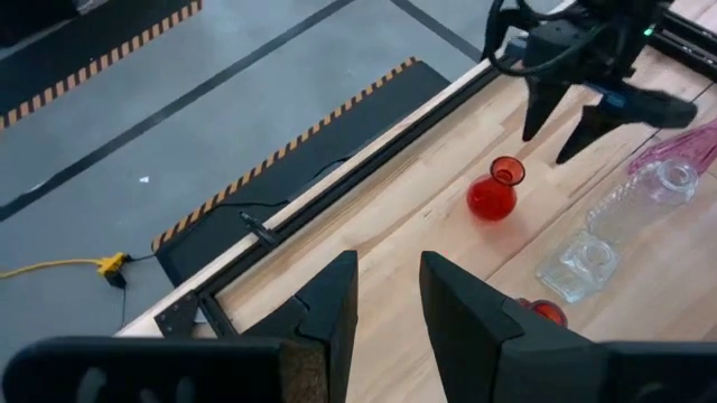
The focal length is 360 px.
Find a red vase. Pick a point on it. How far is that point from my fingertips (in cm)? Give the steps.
Where the fingertips would meet: at (394, 268), depth ≈ 11.0 cm
Red vase: at (491, 197), depth ≈ 49.0 cm
Forward = object depth − fingertip depth = 49.0 − 11.0 = 38.0 cm
Right of the fingertips ≈ 16.6 cm
Down from the fingertips ≈ -2.9 cm
Distance = √(forward² + right² + down²) = √(38.0² + 16.6² + (-2.9)²) = 41.6 cm
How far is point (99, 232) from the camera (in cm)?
154.9
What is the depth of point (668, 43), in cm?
63.5
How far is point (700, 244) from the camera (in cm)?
45.6
